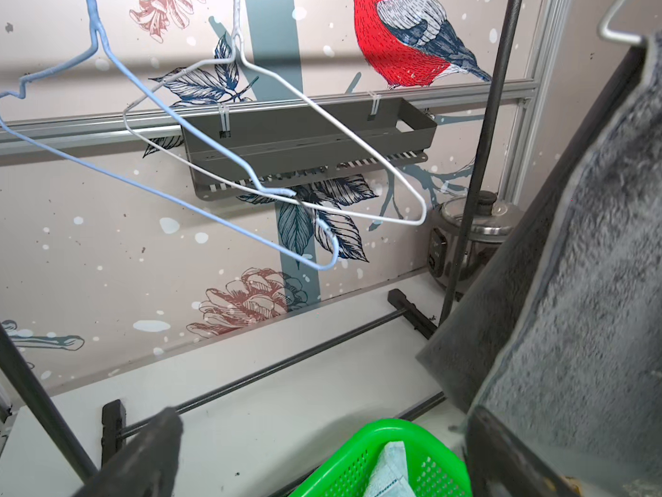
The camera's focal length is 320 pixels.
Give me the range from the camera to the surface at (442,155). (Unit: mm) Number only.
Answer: 789
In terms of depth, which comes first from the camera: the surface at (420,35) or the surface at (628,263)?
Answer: surface at (628,263)
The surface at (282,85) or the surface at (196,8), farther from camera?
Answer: surface at (282,85)
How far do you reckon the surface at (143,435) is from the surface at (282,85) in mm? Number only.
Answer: 581
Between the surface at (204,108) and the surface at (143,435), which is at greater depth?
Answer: surface at (204,108)
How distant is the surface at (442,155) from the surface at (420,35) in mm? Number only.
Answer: 259
